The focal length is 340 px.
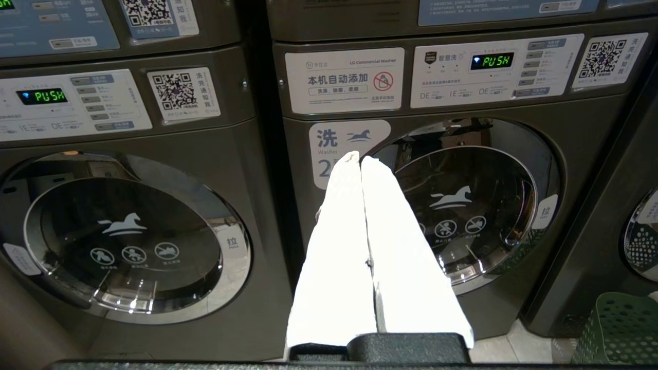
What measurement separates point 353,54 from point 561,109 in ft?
1.342

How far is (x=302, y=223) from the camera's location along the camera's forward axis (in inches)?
30.95

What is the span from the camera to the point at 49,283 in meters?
0.821

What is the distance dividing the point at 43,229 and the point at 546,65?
1.053 meters

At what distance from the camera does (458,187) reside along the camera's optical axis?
0.739m

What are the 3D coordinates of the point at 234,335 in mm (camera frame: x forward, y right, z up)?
(1007, -284, -444)

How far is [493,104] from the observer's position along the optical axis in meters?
0.602

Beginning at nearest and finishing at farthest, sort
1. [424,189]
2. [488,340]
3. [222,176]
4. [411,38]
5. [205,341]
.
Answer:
[411,38]
[222,176]
[424,189]
[205,341]
[488,340]

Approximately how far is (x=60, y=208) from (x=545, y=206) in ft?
3.508

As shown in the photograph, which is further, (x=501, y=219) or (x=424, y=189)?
(x=501, y=219)

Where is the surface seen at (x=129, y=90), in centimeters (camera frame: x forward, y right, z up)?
(54.8, -32.6, 15.7)

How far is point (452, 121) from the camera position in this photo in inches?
24.39

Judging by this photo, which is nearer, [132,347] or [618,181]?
[618,181]

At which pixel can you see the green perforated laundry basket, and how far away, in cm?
(617, 329), 95.4 cm

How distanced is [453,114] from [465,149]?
10.0cm

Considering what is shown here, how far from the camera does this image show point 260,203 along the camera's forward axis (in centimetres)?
74.7

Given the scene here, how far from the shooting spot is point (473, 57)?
0.548 m

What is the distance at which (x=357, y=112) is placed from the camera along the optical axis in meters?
0.599
